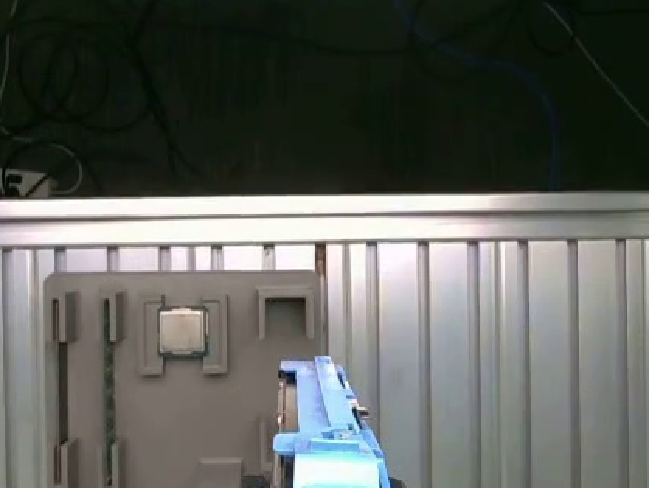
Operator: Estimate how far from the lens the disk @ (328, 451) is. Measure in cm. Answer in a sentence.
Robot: That's 13.8 cm.
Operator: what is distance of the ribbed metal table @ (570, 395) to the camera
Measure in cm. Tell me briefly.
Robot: 48.7 cm or so.
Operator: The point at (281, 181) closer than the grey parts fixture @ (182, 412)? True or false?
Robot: false
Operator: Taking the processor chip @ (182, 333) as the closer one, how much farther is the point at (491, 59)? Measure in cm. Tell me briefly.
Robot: 91.9 cm farther.
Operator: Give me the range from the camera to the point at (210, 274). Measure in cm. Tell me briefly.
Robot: Roughly 45.5 cm.
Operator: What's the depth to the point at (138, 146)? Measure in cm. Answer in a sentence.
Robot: I'd estimate 127.6 cm.
